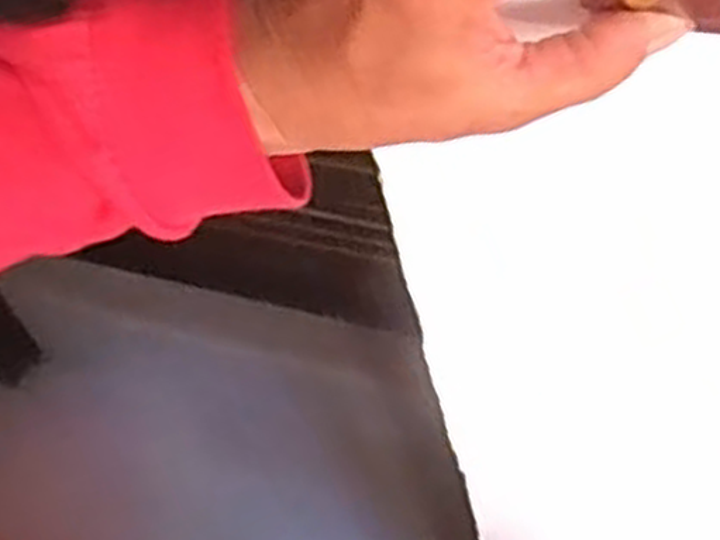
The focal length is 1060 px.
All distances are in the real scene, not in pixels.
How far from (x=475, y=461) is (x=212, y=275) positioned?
83.3cm

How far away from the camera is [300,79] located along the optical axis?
0.980 feet

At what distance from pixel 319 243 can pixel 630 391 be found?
2.328ft

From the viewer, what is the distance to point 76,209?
348 mm

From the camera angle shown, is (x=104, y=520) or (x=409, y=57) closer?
(x=409, y=57)

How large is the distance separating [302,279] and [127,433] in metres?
0.384

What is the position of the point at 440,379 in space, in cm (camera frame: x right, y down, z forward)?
(4.1, 5.6, 54.1)

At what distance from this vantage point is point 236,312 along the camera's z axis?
1.415 meters

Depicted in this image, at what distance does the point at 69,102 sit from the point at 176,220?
0.198ft

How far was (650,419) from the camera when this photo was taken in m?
0.645

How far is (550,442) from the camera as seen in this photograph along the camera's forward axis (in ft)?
2.120

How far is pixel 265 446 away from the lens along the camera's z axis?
1.450 meters

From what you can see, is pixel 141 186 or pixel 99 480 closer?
pixel 141 186

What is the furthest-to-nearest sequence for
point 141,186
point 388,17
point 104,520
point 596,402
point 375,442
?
point 104,520 → point 375,442 → point 596,402 → point 141,186 → point 388,17

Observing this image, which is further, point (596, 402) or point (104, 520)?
point (104, 520)

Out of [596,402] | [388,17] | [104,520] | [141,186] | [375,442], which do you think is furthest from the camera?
[104,520]

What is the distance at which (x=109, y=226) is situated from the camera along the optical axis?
360 millimetres

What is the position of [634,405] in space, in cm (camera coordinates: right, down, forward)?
(16.9, 8.4, 64.1)

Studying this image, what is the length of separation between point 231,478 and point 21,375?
38.6 cm

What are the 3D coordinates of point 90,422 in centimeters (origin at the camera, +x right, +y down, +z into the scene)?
(-36.6, 21.1, 155.5)

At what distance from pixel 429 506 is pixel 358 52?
3.578 feet

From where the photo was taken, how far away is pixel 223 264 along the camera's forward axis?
1395 mm

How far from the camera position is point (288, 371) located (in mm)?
1407
